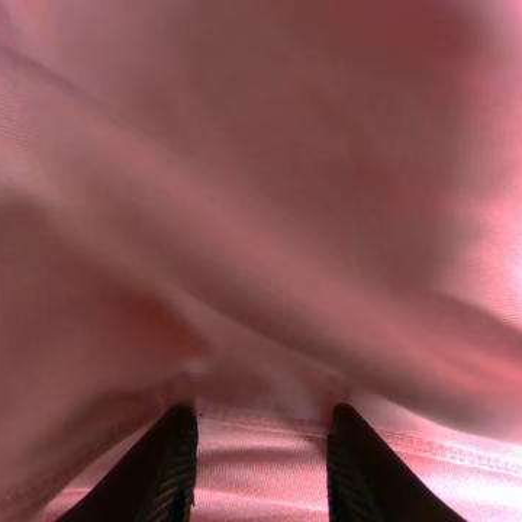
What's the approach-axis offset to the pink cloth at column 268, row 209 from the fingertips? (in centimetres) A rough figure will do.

1

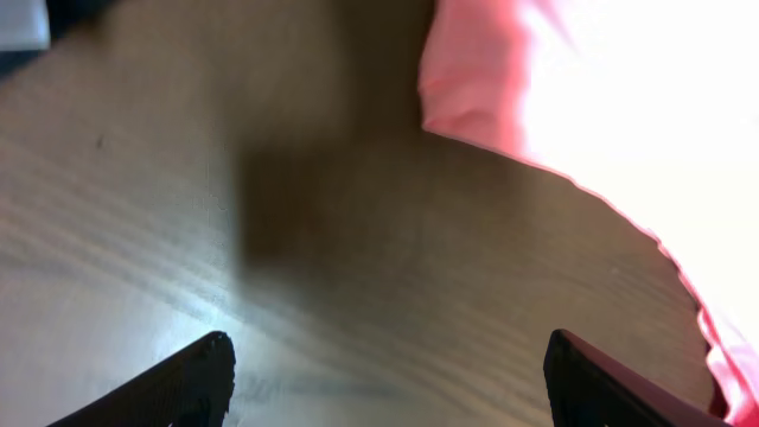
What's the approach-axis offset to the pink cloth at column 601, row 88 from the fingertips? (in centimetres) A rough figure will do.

14

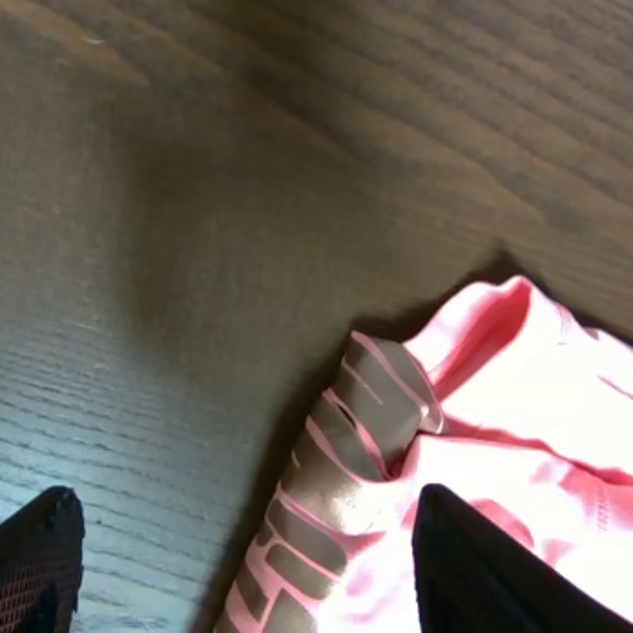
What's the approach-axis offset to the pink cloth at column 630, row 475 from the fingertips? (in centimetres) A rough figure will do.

10

